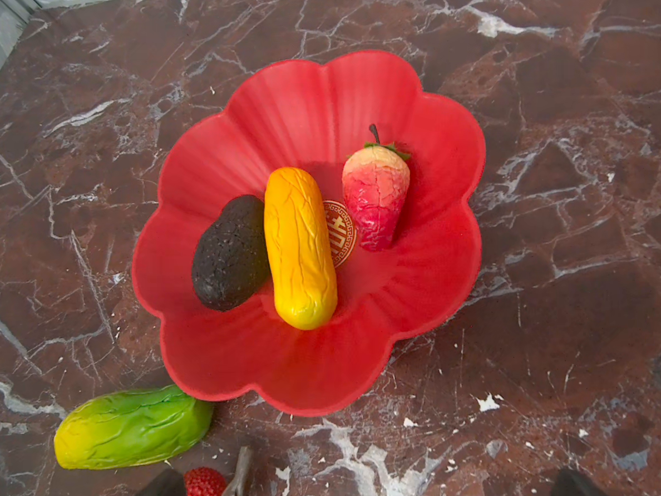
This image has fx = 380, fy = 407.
(1) After the wrist spins the camera 180 degrees about its viewing axis, where does the avocado appear, right or left?
Solution: right
(2) Which way should the camera pan to bring the avocado to the centre of the view, left or right?
Solution: left
